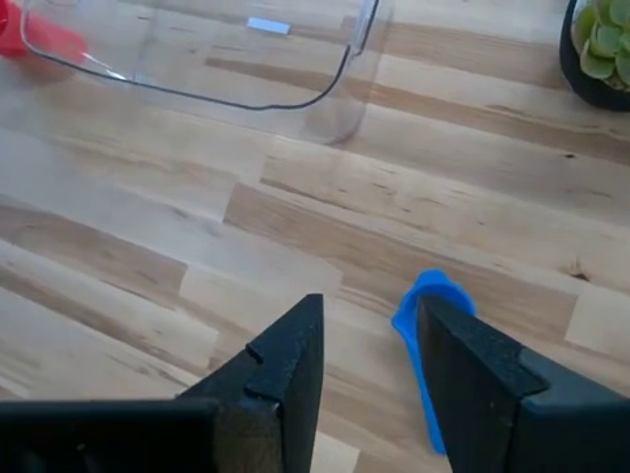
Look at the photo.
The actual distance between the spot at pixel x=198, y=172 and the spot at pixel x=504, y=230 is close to 27 cm.
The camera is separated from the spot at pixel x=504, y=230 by 32 cm.
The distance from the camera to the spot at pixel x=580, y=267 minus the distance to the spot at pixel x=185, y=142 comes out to -10 cm.
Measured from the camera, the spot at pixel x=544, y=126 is 32 cm away.
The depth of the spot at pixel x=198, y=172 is 39 cm.
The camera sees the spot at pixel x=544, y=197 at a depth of 31 cm.
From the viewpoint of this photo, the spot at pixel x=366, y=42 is 36 cm away.
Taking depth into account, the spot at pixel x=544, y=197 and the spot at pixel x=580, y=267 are 6 cm apart.
